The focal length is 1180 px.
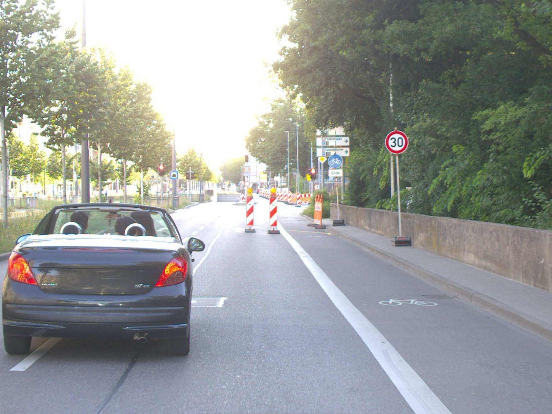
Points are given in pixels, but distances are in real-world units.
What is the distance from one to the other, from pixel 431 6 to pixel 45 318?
2522cm

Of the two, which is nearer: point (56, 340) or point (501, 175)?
point (56, 340)

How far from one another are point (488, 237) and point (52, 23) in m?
14.7

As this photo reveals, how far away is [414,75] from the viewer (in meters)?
35.8

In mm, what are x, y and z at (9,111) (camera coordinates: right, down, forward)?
(-7093, -2528, 31413)

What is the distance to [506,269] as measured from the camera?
1951 centimetres

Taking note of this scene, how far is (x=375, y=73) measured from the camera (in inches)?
1632

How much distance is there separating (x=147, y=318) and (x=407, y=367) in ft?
7.68

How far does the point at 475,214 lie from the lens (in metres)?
25.0

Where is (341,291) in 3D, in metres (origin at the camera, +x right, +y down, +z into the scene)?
(1.01, 1.28, 18.23)

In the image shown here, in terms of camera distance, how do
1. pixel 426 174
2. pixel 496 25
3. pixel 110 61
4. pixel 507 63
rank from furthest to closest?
pixel 110 61, pixel 426 174, pixel 496 25, pixel 507 63

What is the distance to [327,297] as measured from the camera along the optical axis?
675 inches

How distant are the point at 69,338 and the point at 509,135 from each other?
573 inches

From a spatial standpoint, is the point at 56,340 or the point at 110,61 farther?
the point at 110,61

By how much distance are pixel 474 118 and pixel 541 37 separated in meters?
3.64

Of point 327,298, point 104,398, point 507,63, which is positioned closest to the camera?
point 104,398

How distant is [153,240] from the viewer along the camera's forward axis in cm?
1080

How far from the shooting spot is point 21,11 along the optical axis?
101 ft

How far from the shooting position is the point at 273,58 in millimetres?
47418

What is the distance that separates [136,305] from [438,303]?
7508mm

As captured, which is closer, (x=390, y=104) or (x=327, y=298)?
(x=327, y=298)

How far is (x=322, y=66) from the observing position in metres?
42.6

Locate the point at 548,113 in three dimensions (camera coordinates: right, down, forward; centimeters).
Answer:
(446, -152, 1938)
